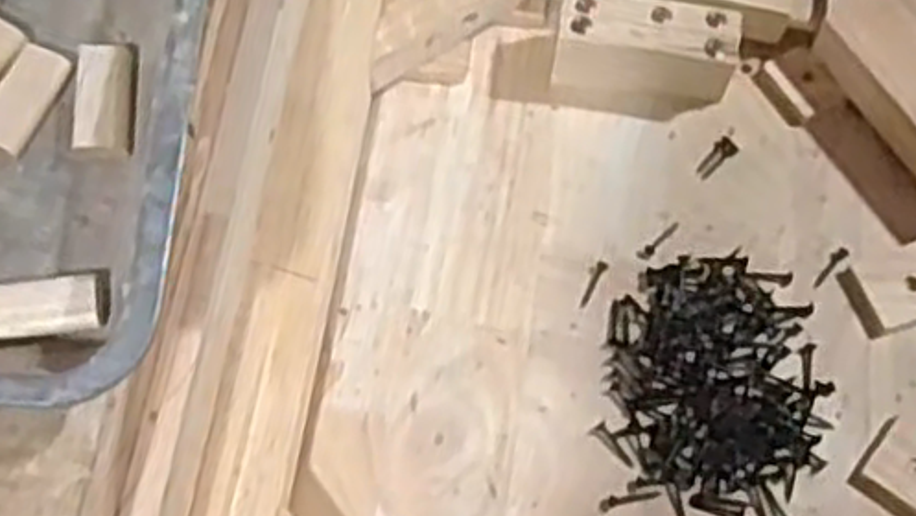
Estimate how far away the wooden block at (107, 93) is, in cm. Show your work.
Edges: (107, 44), (100, 154)
Real size ≈ 4.9 cm
Size in pixels = √((107 − 100)² + (154 − 44)²) = 110 px
Focal length ≈ 1190 px
Distance from the camera = focal length × real size / size in pixels = 1190 × 4.9 / 110 = 53.0 cm
